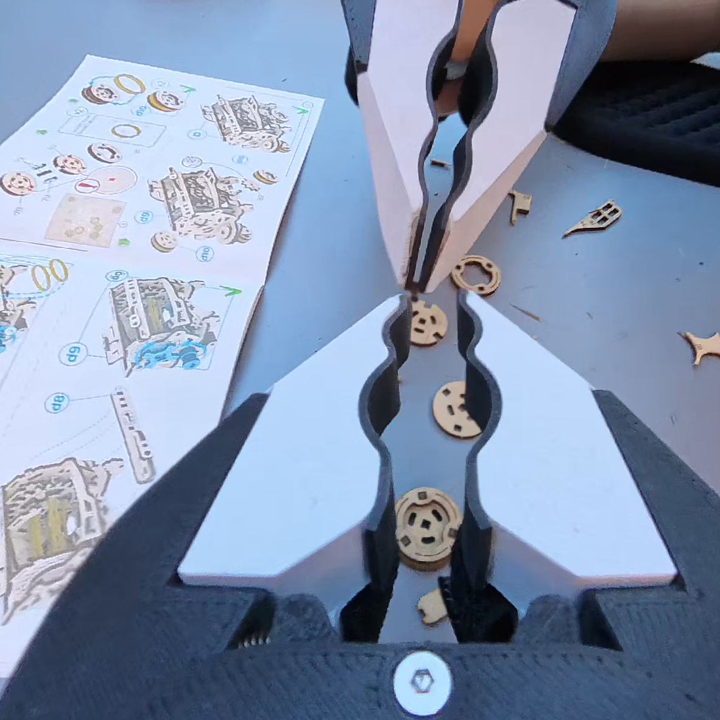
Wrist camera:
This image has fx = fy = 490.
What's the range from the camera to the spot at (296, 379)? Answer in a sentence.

The spot at (296, 379) has a depth from the camera of 10.3 cm.

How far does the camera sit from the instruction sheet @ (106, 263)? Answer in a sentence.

The instruction sheet @ (106, 263) is at a depth of 24.0 cm.

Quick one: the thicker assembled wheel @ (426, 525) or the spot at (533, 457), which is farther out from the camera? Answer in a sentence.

As for the spot at (533, 457) and the thicker assembled wheel @ (426, 525), the farther away is the thicker assembled wheel @ (426, 525).

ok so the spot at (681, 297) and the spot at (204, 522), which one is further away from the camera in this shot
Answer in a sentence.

Seen from the camera, of the spot at (681, 297) and the spot at (204, 522) the further one is the spot at (681, 297).

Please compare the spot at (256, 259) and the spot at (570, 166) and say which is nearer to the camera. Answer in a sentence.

In this photo, of the spot at (256, 259) and the spot at (570, 166), the one closer to the camera is the spot at (256, 259).

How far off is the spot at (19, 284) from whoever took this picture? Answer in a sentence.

By my estimate, the spot at (19, 284) is 22.9 cm from the camera.

